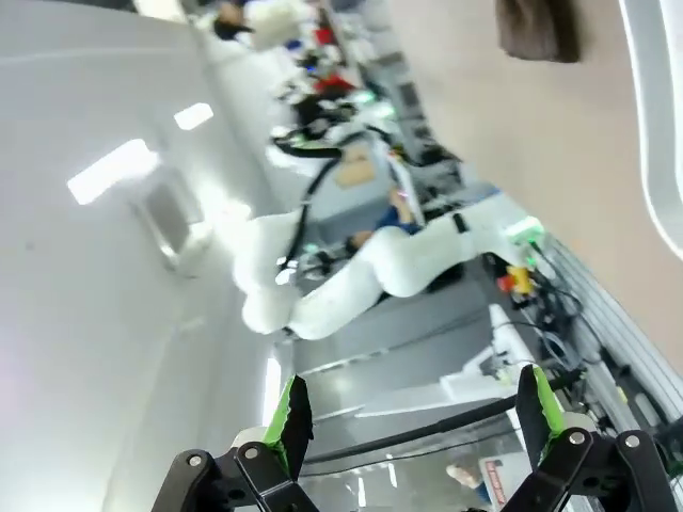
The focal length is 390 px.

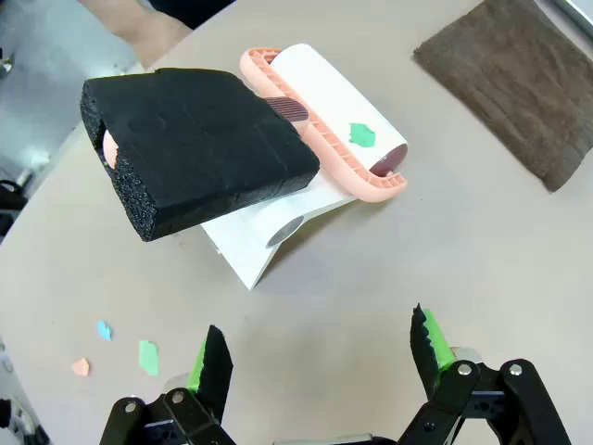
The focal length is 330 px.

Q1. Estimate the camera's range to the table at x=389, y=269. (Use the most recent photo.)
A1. Roughly 0.23 meters

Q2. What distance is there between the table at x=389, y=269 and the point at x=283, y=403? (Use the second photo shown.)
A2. Roughly 0.13 meters

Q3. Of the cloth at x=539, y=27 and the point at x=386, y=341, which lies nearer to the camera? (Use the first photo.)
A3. The cloth at x=539, y=27

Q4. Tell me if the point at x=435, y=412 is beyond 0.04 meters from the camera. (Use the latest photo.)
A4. Yes

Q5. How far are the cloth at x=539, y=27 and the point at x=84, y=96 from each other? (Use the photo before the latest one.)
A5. Roughly 2.82 meters

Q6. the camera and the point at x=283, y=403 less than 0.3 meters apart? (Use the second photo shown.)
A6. Yes

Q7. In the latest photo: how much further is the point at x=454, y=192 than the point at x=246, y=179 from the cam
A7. Roughly 0.11 meters

